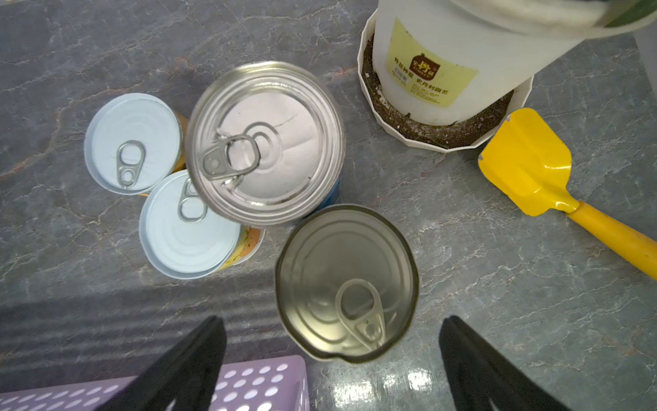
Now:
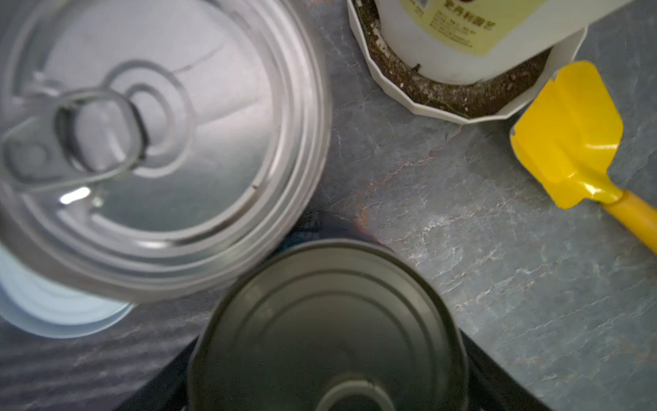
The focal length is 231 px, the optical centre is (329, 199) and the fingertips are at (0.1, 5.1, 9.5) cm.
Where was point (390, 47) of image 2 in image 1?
[389, 102]
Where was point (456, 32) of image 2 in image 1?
[427, 95]
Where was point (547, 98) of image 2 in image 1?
[505, 133]
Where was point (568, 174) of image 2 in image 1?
[534, 190]
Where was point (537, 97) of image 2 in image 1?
[497, 132]
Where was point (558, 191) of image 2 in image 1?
[525, 202]
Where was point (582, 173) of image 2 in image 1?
[545, 189]
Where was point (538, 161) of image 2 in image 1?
[505, 178]
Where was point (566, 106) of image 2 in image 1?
[522, 138]
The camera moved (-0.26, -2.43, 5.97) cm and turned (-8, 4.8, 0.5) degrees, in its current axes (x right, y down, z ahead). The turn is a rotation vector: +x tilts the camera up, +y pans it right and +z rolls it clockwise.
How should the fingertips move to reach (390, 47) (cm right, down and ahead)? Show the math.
Match in image 1: (389, 102)
Lens distortion: small
Corrected for the turn = (389, 102) rotated by (8, -4.8, -0.5) degrees = (371, 63)
Disparity in x = 371 - 390 = -19 px
Pixels from centre = 371 - 329 = 42 px
Depth = (focal length * move right - pixels from centre * move ahead) / disparity = (231 * (-0.26) - 42 * 5.97) / (-19) = (-60.06 - 250.74) / (-19) = -310.8 / (-19) = 16.4 cm
Right of the camera: about 4.3 cm
Down from the camera: about -10.1 cm
From the fingertips = (right, down, depth) - fingertips = (4.3, -10.1, 16.4) - (0.1, 5.1, 9.5) = (4.2, -15.2, 6.9) cm
If I closed now, would that point be between the fingertips? no
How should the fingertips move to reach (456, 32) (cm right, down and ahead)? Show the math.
Match in image 1: (427, 95)
Lens distortion: small
Corrected for the turn = (427, 95) rotated by (8, -4.8, -0.5) degrees = (410, 57)
Disparity in x = 410 - 456 = -46 px
Pixels from centre = 410 - 329 = 81 px
Depth = (focal length * move right - pixels from centre * move ahead) / disparity = (231 * (-0.26) - 81 * 5.97) / (-46) = (-60.06 - 483.57) / (-46) = -543.63 / (-46) = 11.8 cm
Right of the camera: about 6.5 cm
Down from the camera: about -8.0 cm
From the fingertips = (right, down, depth) - fingertips = (6.5, -8.0, 11.8) - (0.1, 5.1, 9.5) = (6.4, -13.1, 2.3) cm
If I closed now, would that point be between the fingertips? no
